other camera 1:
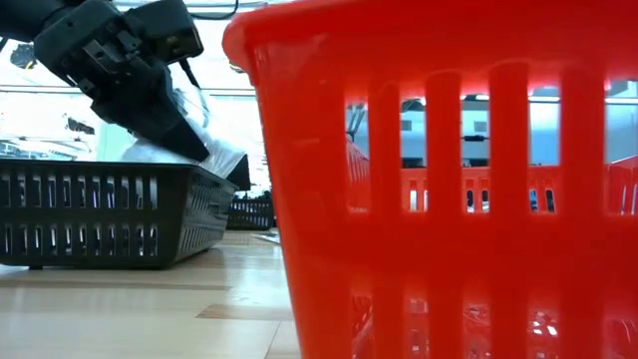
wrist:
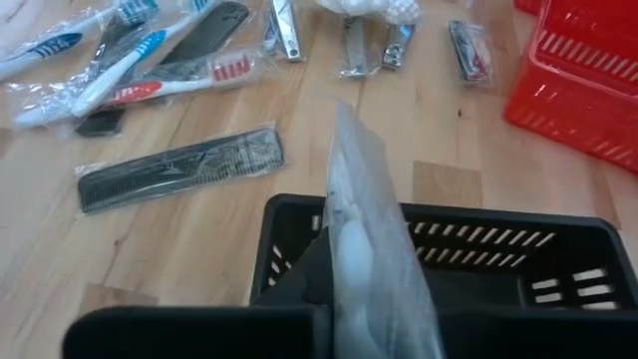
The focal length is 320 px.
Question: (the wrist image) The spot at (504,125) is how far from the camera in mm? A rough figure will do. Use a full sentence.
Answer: The spot at (504,125) is at a depth of 238 mm.

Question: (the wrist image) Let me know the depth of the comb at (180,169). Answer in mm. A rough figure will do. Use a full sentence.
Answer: The comb at (180,169) sits 203 mm from the camera.

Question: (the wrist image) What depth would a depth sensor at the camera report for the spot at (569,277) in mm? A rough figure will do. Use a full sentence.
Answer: The distance from the camera to the spot at (569,277) is 156 mm.

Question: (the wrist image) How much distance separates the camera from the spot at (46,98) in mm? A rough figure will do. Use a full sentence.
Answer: The spot at (46,98) is at a depth of 224 mm.

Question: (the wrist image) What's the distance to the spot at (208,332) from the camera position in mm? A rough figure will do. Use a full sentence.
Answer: The camera sees the spot at (208,332) at a depth of 34 mm.

